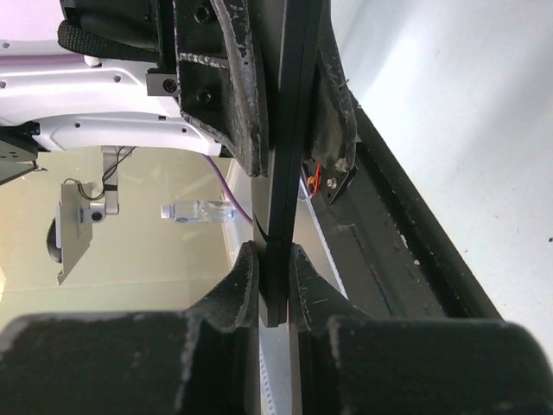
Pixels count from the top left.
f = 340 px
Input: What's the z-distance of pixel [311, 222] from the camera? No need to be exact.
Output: Its depth is about 51 cm.
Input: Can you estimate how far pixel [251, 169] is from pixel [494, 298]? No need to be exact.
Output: They're about 24 cm apart.
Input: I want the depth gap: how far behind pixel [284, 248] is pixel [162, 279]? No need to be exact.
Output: About 149 cm further away.
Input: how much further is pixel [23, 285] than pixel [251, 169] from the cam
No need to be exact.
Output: That's about 136 cm.
